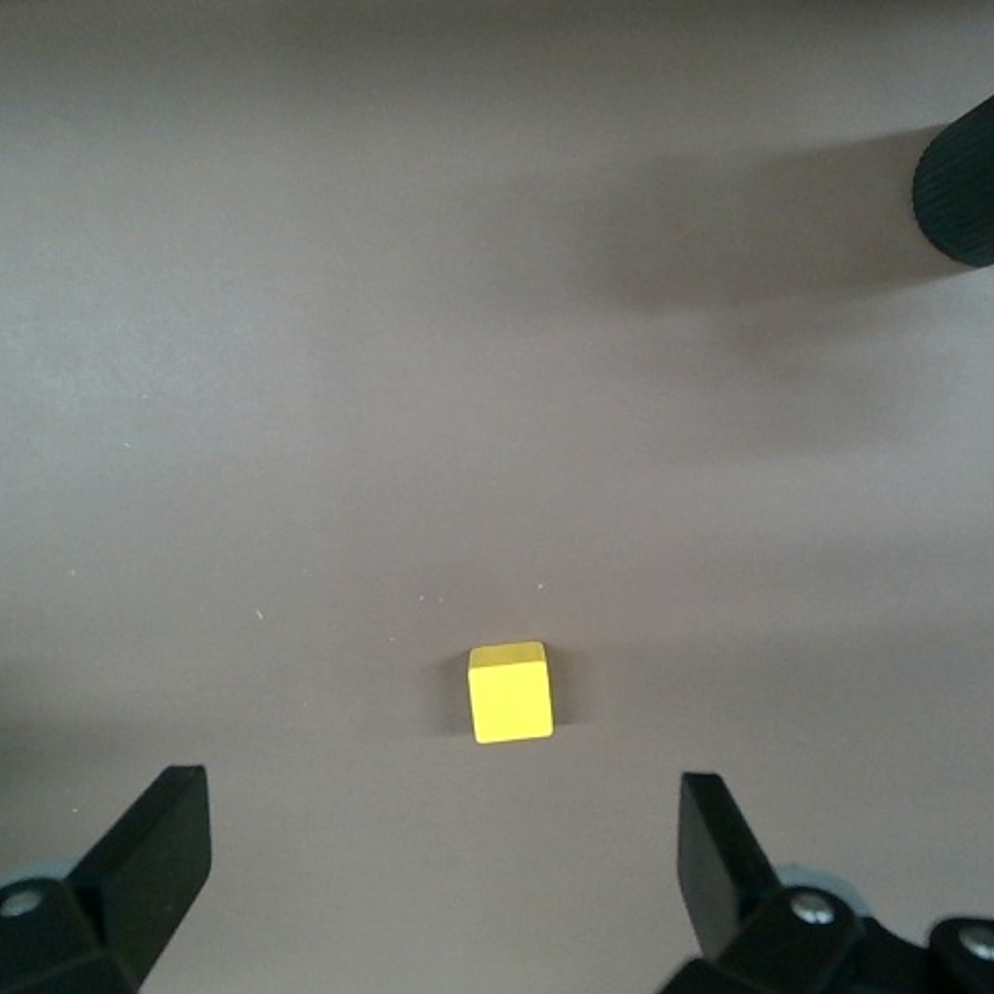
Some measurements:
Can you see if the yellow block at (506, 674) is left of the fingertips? No
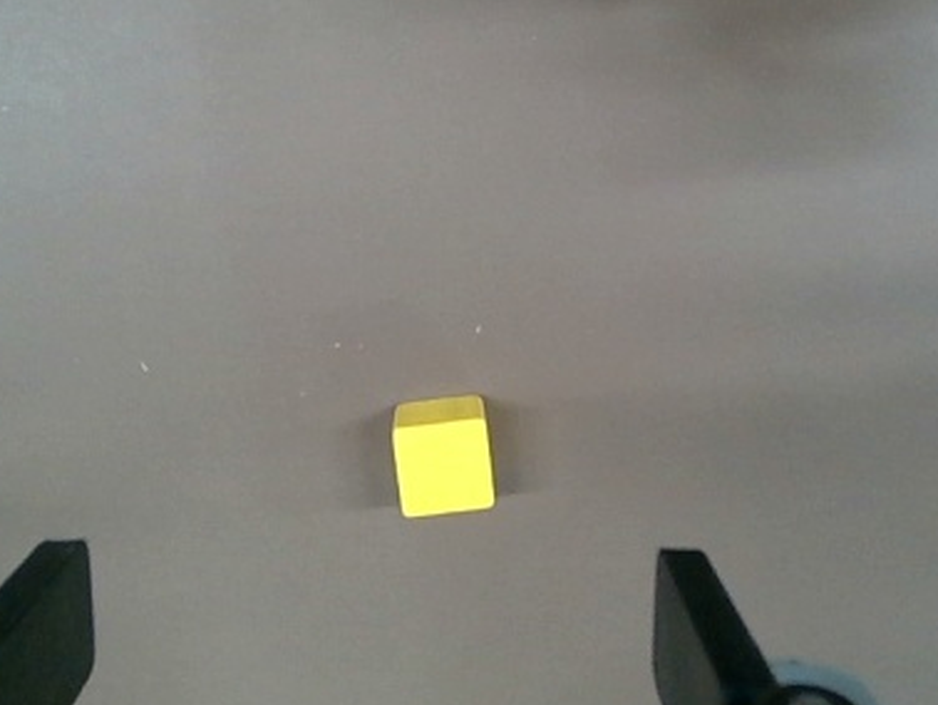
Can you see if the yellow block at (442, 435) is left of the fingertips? No
